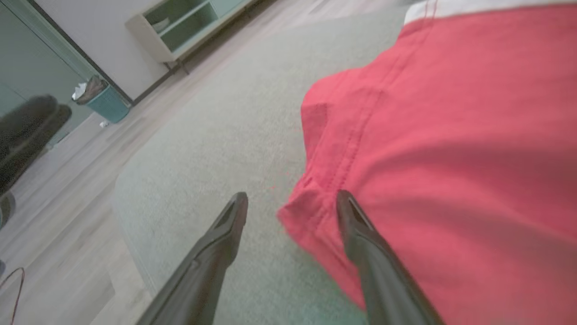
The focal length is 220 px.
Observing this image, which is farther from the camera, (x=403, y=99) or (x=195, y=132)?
(x=195, y=132)

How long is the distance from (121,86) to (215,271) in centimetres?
230.2

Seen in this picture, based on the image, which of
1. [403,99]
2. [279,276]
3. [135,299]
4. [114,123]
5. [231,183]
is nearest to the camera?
[403,99]

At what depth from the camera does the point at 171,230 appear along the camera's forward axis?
0.222 m

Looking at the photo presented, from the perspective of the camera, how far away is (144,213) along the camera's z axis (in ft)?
0.870

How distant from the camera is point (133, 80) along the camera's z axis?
1804mm

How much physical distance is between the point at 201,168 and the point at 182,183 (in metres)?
0.029

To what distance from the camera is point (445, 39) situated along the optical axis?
10.9cm

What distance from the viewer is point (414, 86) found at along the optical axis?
4.00 inches

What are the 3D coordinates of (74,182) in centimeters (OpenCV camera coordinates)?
(-147.0, 1.1, 147.1)

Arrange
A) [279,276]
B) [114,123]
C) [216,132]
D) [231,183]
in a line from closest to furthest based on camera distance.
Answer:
[279,276], [231,183], [216,132], [114,123]

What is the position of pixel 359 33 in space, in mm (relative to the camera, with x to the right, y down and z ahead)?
(88, -182, 272)

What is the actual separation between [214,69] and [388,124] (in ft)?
6.062

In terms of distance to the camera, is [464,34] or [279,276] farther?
[279,276]

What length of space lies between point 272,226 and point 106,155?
1855 millimetres

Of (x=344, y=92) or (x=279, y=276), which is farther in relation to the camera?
(x=279, y=276)

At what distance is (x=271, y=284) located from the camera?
0.472ft

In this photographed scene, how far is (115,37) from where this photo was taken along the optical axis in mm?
1613

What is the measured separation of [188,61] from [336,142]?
244.9 centimetres

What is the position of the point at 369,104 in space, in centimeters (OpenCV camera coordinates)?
(4.1, -3.8, 11.1)

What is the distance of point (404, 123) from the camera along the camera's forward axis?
100mm

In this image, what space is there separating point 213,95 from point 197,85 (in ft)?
4.679

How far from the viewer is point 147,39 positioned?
1.662 metres
